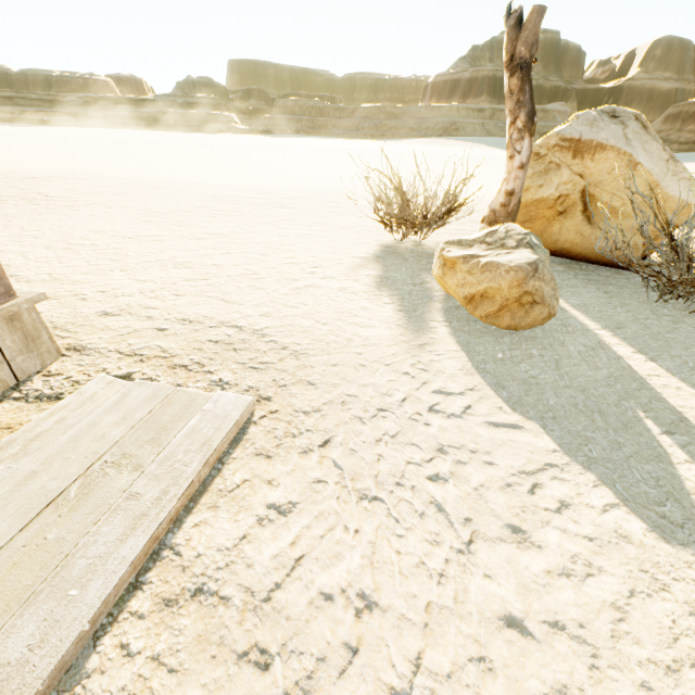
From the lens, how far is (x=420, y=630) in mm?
1054

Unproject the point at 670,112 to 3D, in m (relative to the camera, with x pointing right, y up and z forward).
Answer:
(58.57, 42.62, 63.00)

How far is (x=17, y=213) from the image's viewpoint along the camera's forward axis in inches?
219

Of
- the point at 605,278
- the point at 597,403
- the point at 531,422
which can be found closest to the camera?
the point at 531,422

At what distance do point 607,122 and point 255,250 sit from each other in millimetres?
4358

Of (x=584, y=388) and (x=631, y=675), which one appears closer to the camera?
(x=631, y=675)

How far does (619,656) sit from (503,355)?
1672 mm

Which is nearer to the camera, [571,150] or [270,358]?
[270,358]

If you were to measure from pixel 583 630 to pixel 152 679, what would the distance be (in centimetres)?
126

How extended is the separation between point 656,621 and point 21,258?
5.52 metres

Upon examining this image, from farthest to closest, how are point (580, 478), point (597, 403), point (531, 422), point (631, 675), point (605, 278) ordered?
1. point (605, 278)
2. point (597, 403)
3. point (531, 422)
4. point (580, 478)
5. point (631, 675)

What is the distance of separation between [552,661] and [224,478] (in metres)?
1.27

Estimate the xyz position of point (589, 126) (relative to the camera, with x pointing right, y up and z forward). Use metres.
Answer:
(2.77, 2.53, 3.98)

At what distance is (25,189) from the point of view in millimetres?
7527

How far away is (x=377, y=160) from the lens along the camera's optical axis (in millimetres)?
22078

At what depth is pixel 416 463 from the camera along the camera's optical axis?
1.60 meters

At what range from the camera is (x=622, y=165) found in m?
3.85

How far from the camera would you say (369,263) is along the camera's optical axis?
408 centimetres

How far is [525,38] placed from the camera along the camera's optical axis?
324cm

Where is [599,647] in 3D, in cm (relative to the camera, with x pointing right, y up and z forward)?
(75, -89, 103)

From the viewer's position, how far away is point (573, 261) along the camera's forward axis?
4488mm

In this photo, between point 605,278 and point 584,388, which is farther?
point 605,278

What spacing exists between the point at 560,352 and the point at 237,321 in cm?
241
